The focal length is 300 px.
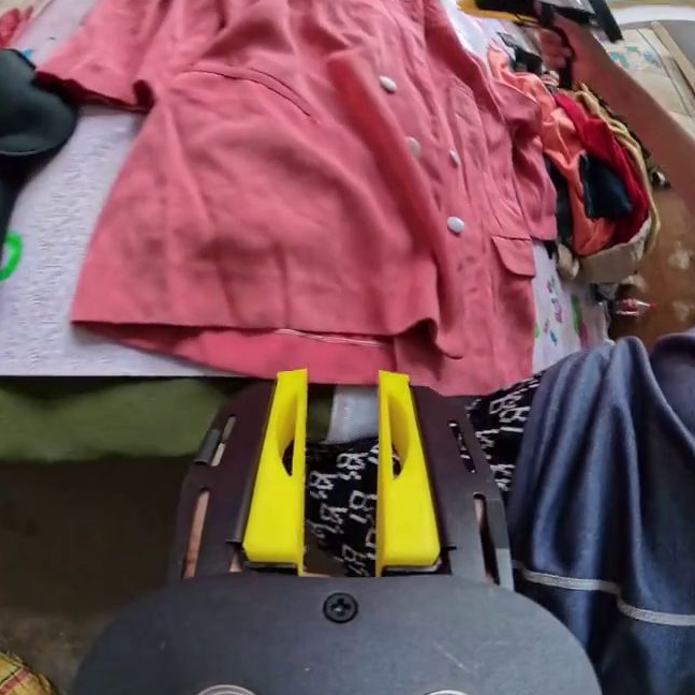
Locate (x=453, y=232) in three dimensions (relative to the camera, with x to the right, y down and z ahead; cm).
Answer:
(13.1, -14.5, 35.1)

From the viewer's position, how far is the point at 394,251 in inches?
10.71

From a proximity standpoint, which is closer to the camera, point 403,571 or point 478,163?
point 403,571

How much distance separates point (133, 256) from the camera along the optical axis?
16.0 centimetres

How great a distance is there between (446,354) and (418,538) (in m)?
0.249

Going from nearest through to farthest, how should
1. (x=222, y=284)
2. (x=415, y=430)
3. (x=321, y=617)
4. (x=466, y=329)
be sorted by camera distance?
(x=321, y=617), (x=415, y=430), (x=222, y=284), (x=466, y=329)

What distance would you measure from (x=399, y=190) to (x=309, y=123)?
0.107 metres

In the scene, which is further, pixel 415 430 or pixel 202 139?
pixel 202 139

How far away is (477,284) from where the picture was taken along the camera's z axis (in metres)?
0.381

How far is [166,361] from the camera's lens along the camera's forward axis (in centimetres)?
18.5

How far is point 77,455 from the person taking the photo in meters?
0.151

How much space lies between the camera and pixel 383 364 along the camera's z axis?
0.918 ft

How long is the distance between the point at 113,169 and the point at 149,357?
145 millimetres

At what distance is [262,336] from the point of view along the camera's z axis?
21.3 centimetres

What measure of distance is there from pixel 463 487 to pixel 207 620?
70mm

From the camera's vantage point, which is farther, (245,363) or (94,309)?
(245,363)

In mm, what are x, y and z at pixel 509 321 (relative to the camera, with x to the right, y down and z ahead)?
(246, -44, 422)

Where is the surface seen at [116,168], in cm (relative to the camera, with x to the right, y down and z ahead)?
(-16.4, -13.6, 15.9)

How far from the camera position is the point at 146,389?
0.180 meters

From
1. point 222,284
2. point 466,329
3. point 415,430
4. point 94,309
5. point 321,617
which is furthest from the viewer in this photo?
point 466,329

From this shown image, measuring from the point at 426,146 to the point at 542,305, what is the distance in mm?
423

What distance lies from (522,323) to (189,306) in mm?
461

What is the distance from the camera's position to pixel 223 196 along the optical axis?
18.4 centimetres
